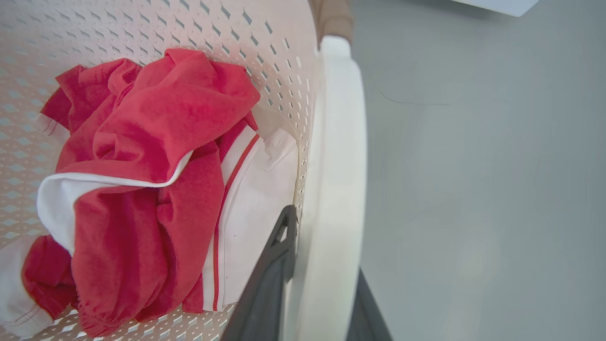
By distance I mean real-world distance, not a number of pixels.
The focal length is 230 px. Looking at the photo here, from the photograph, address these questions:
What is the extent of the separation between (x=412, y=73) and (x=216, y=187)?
20.9 centimetres

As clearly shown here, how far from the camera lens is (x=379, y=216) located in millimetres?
223

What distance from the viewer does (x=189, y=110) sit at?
0.118 meters

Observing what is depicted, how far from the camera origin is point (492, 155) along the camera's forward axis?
0.216 m

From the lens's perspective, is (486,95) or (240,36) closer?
(240,36)

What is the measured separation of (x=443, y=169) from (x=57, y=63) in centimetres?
31.8

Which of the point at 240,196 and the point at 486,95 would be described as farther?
the point at 486,95

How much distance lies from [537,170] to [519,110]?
0.193 feet

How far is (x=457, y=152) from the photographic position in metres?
0.220

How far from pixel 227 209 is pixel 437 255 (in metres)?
0.196

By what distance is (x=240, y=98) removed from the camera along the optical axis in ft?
0.442

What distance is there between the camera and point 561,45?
21.3cm

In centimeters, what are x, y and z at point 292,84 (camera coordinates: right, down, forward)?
(-0.6, -5.0, 13.5)

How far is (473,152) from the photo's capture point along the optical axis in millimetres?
218

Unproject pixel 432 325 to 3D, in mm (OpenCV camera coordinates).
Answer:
(122, 143, 215)

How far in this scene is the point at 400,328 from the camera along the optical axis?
0.217m

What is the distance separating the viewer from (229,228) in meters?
0.143

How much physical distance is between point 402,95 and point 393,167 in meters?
0.071

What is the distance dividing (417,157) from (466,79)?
0.089 m

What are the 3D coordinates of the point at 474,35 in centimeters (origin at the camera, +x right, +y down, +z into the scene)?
(16.8, -13.3, 22.2)

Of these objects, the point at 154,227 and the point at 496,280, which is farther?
the point at 496,280
